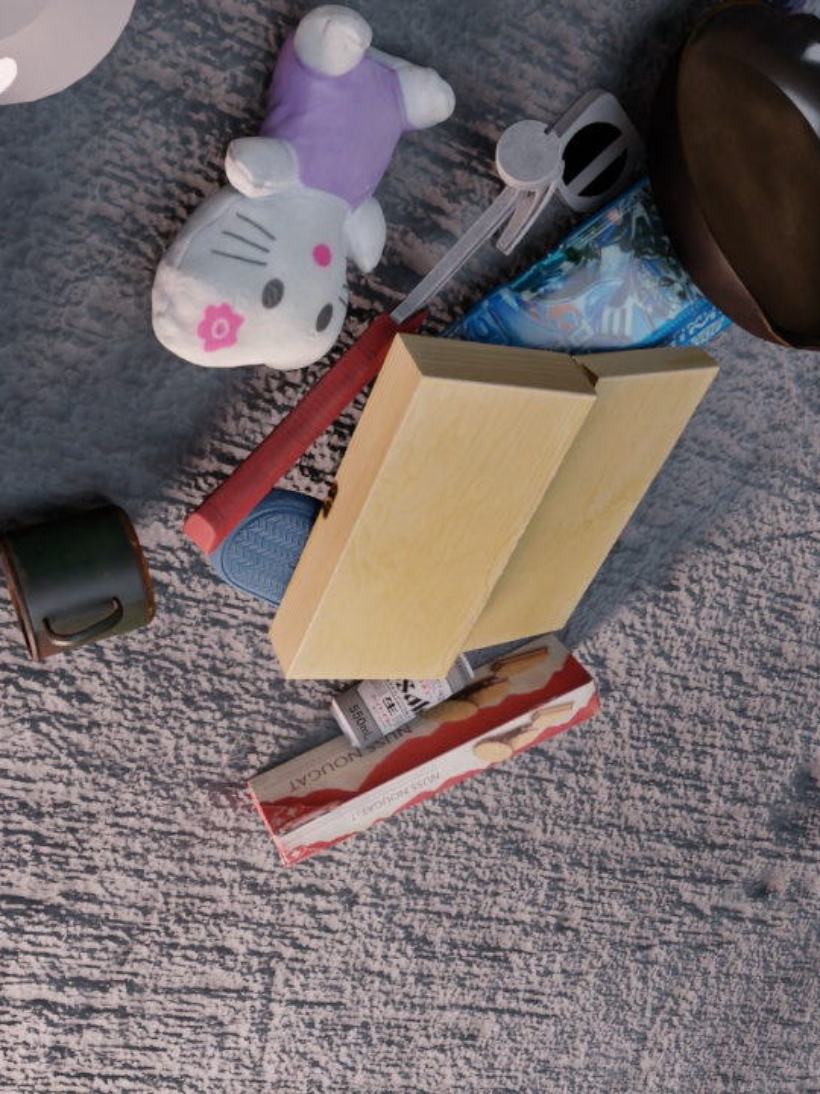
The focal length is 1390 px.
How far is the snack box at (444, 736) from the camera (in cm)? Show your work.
Edges: (264, 824), (585, 667)
Physical size ≈ 27.6 cm
Apparent size = √((585 − 264)² + (824 − 667)²) = 357 px
Distance = focal length × physical size / apparent size = 1390 × 27.6 / 357 = 107.5 cm
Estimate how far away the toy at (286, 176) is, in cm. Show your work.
Edges: (367, 22), (177, 357)
Physical size ≈ 22.1 cm
Apparent size = √((367 − 177)² + (357 − 22)²) = 385 px
Distance = focal length × physical size / apparent size = 1390 × 22.1 / 385 = 79.8 cm
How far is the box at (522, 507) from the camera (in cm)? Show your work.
Edges: (285, 674), (714, 363)
Physical size ≈ 34.9 cm
Apparent size = √((714 − 285)² + (674 − 363)²) = 530 px
Distance = focal length × physical size / apparent size = 1390 × 34.9 / 530 = 91.5 cm
